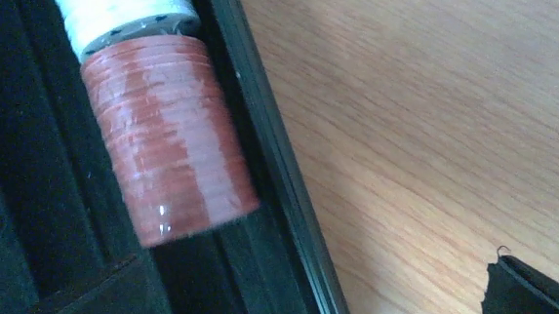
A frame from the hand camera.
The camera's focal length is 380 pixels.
Q: The red-brown chip roll at pixel (157, 100) — how long is it, in millimeters? Tell me briefly.
A: It comes to about 56 millimetres.
Q: Hey, how wide's the red-brown chip roll at pixel (157, 100), in millimeters? Tell me briefly.
A: Around 36 millimetres across.
Q: What's the camera depth reading for the red-brown chip roll at pixel (157, 100), in millimeters? Tell me briefly.
A: Approximately 104 millimetres.
